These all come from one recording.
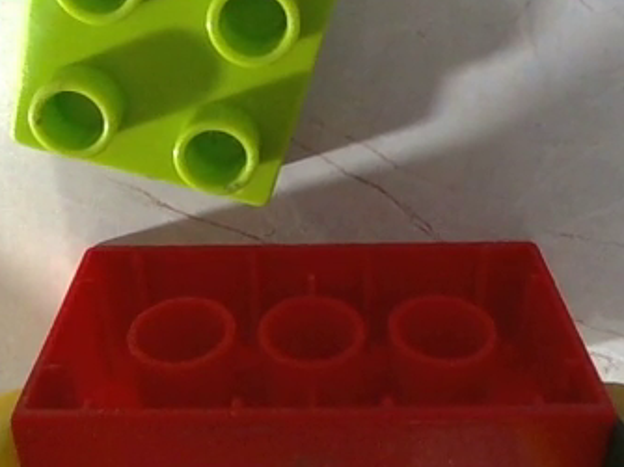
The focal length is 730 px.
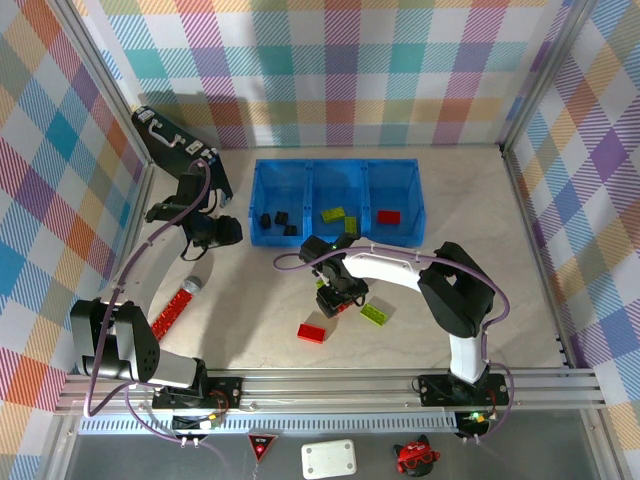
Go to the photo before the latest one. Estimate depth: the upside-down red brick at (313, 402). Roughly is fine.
From the lens, the upside-down red brick at (313, 402) is about 9 centimeters away.
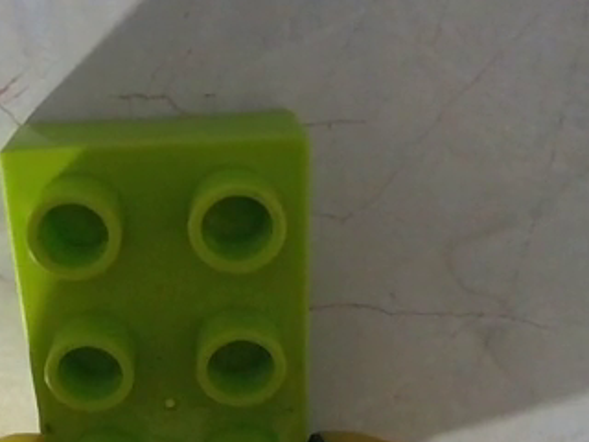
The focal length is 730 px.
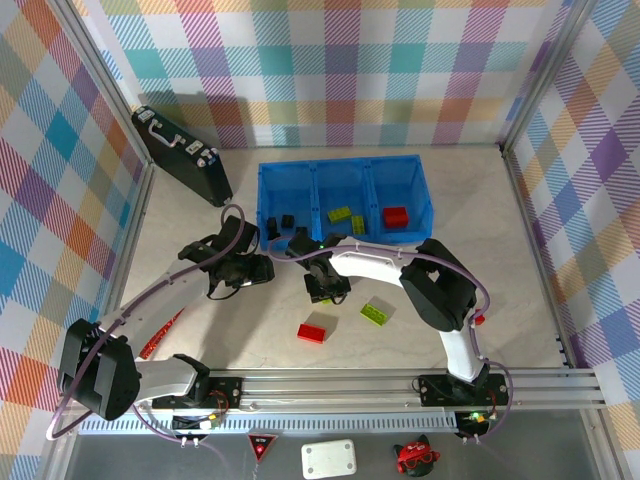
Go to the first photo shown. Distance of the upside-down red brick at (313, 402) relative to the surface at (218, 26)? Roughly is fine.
The upside-down red brick at (313, 402) lies at a distance from the surface at (218, 26) of about 4 centimeters.
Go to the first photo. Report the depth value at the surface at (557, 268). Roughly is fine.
Relative to the camera, the surface at (557, 268) sits at a depth of 11 centimeters.
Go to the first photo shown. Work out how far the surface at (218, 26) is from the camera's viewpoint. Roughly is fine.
Looking through the camera, the surface at (218, 26) is about 7 centimeters away.
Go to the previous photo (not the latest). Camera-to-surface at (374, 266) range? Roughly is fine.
Relative to the camera, the surface at (374, 266) sits at a depth of 9 centimeters.
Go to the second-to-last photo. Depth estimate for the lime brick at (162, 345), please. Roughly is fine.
The lime brick at (162, 345) sits 8 centimeters from the camera.
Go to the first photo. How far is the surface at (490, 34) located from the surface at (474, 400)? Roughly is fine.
The direct distance between the surface at (490, 34) and the surface at (474, 400) works out to 4 centimeters.
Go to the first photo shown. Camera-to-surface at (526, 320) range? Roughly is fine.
The distance from the camera to the surface at (526, 320) is 10 centimeters.
